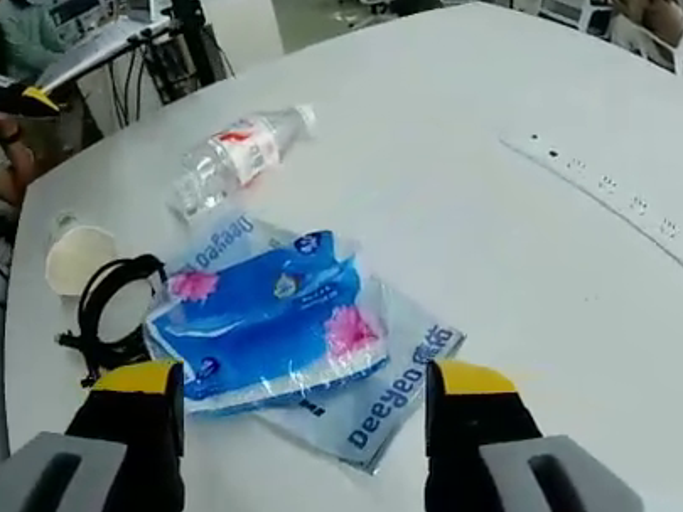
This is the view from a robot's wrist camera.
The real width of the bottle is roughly 5.5 centimeters.
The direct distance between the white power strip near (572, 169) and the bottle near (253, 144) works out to 32.7 centimeters.
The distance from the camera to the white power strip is 28.1 centimeters.
